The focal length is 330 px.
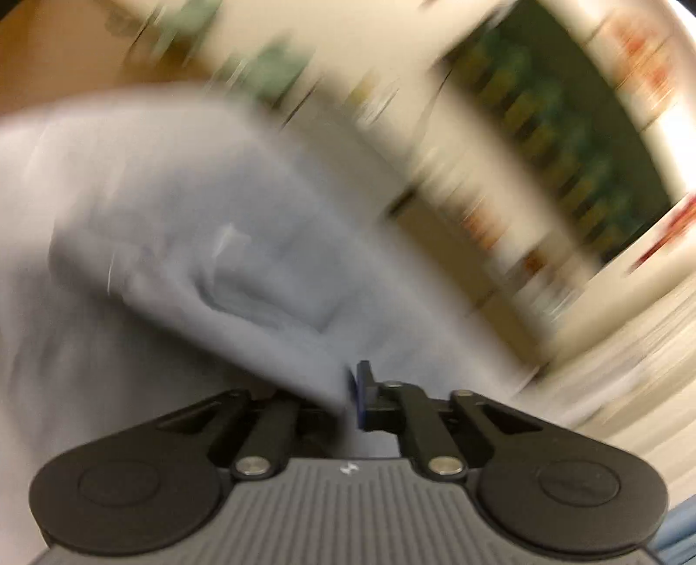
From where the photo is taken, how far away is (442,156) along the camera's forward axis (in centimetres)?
129.0

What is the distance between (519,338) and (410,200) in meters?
0.855

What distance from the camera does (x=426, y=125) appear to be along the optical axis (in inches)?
56.41

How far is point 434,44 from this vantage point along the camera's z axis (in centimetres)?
120.9

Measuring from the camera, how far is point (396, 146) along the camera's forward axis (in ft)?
4.044

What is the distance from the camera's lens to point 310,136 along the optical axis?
130.5cm

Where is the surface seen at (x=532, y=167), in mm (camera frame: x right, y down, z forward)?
(884, -609, 1305)

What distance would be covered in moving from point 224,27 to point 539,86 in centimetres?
177.5

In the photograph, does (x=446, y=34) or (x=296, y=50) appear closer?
(x=446, y=34)

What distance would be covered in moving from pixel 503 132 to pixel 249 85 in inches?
47.26

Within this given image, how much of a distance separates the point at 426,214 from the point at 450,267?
259 mm

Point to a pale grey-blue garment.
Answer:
(209,244)

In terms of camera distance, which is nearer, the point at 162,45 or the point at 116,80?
the point at 116,80

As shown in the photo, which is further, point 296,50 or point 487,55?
point 296,50

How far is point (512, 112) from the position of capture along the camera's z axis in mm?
1195

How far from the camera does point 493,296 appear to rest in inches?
54.75

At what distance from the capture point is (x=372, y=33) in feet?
4.110

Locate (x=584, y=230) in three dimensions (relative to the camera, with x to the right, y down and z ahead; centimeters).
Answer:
(123.0, -33.5, 135.3)
